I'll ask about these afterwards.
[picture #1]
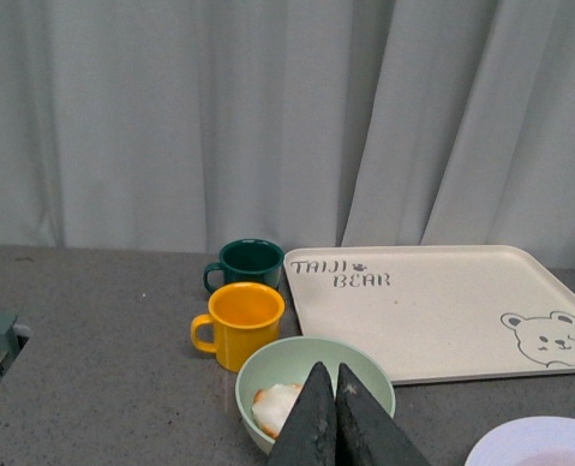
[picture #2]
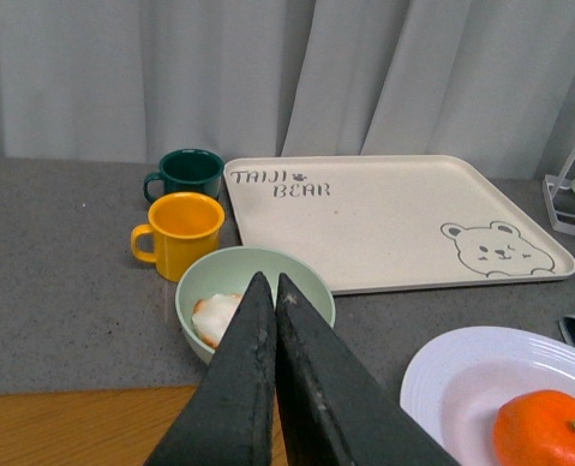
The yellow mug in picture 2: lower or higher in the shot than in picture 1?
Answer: higher
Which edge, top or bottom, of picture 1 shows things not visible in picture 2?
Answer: top
